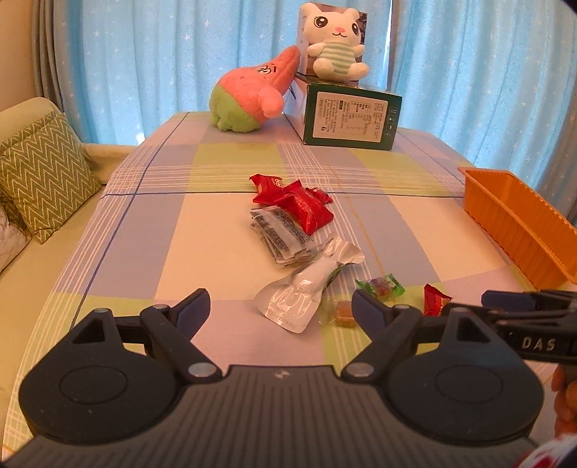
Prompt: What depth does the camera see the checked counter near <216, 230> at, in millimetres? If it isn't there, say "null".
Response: approximately 294 mm

